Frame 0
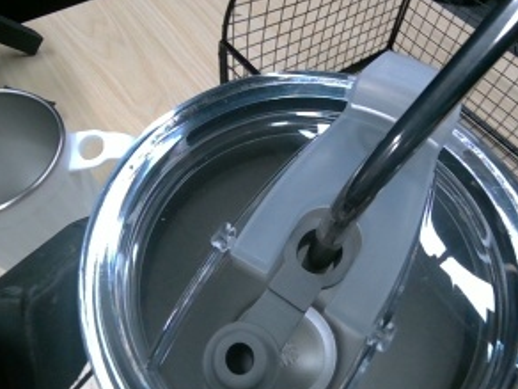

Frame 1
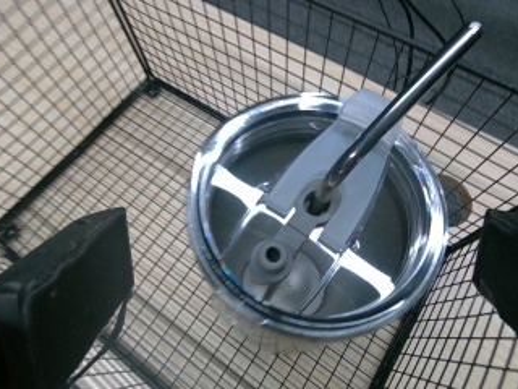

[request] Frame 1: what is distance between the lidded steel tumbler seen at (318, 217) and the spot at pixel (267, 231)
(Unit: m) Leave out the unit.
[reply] 0.018
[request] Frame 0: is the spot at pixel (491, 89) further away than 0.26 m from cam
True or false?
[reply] True
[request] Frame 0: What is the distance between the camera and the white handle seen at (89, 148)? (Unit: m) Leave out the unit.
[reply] 0.229
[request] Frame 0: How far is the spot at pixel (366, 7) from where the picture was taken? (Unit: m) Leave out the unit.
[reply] 0.433
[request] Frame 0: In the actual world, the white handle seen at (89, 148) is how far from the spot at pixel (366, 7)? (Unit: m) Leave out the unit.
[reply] 0.352
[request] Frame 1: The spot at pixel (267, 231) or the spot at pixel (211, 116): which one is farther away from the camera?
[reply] spot at pixel (211, 116)
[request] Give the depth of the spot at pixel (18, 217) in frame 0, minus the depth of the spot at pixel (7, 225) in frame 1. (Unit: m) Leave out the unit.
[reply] -0.103
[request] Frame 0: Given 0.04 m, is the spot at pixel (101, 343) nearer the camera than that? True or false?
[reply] False
